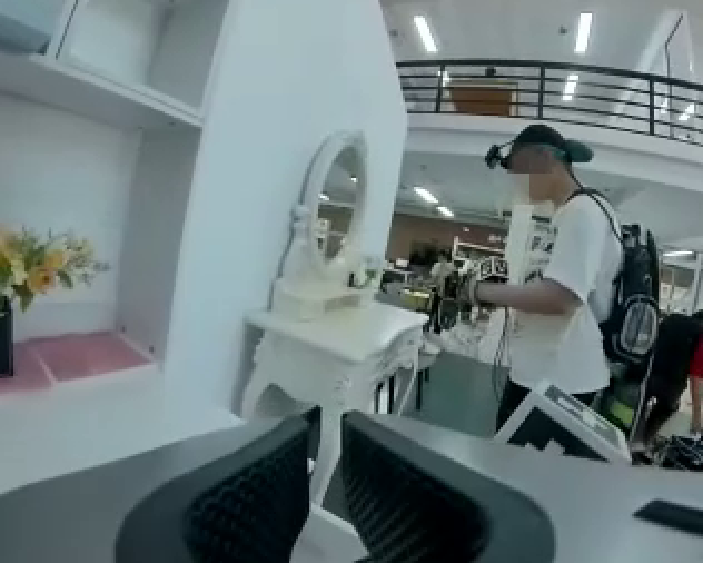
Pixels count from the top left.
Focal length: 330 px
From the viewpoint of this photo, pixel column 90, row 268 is 42.9 cm away.
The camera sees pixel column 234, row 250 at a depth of 108.4 cm.
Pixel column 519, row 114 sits 392.7 cm from the camera.
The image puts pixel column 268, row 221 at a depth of 121.0 cm.
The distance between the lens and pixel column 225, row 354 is 115.6 cm.
